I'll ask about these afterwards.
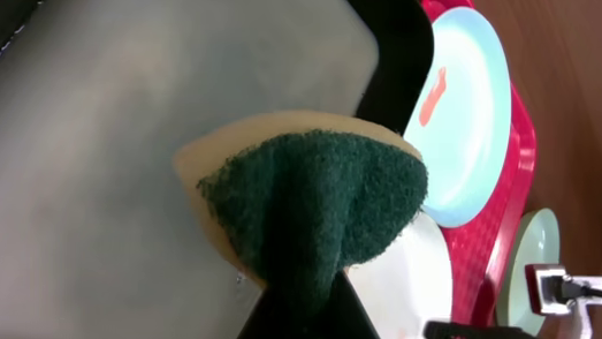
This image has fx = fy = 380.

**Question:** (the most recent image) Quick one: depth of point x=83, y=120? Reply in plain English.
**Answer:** Approximately 15.5 cm.

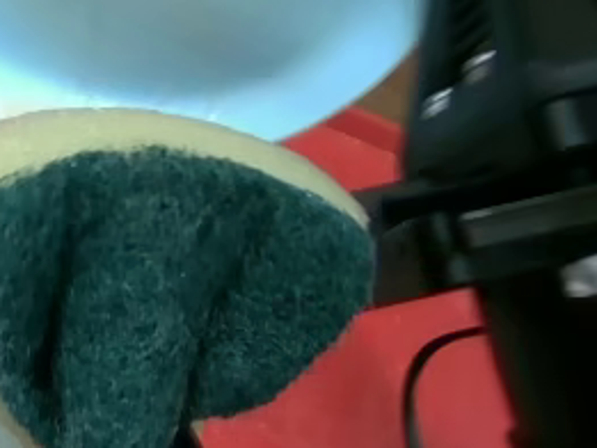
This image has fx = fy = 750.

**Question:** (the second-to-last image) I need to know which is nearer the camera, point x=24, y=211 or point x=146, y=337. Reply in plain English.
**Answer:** That would be point x=24, y=211.

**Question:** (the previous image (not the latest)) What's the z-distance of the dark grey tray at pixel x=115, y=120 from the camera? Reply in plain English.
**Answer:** Around 16.3 cm.

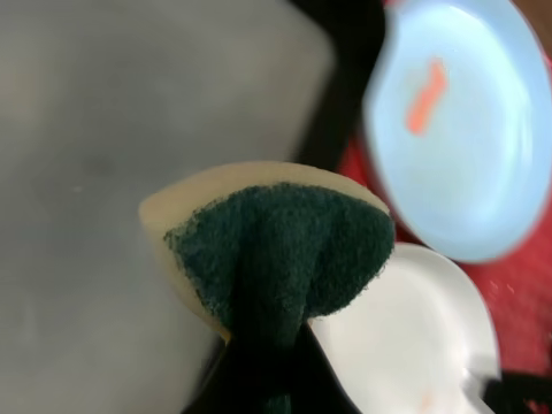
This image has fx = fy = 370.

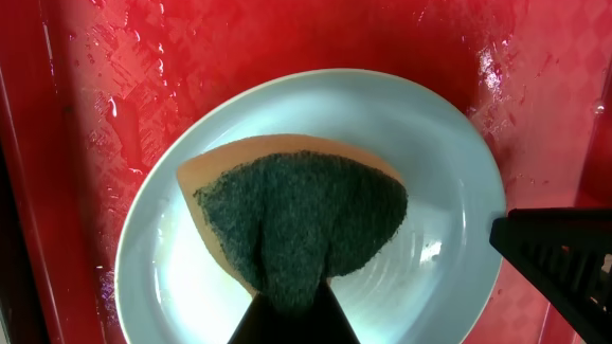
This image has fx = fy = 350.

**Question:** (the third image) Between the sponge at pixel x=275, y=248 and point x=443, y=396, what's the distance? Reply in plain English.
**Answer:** Approximately 24.1 cm.

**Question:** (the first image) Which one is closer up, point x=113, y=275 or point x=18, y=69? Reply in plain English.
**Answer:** Closer: point x=18, y=69

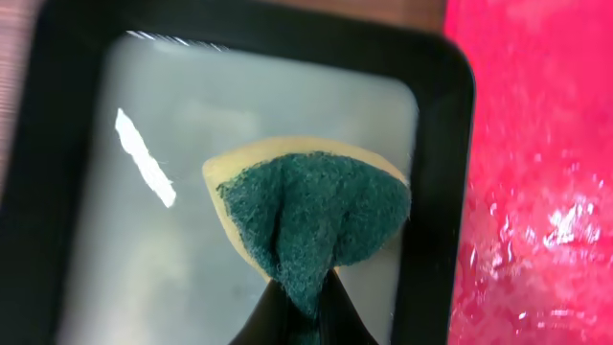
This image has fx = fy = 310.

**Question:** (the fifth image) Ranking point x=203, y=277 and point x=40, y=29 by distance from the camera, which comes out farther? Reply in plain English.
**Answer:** My answer is point x=203, y=277.

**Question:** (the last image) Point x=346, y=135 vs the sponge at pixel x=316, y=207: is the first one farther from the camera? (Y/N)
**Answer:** Y

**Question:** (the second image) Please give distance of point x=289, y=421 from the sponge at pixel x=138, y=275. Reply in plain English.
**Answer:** approx 35.7 cm

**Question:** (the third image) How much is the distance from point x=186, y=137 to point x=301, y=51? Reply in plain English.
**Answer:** roughly 8.3 cm

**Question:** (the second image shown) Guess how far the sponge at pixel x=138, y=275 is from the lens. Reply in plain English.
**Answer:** The camera is 7.7 cm from the sponge at pixel x=138, y=275.

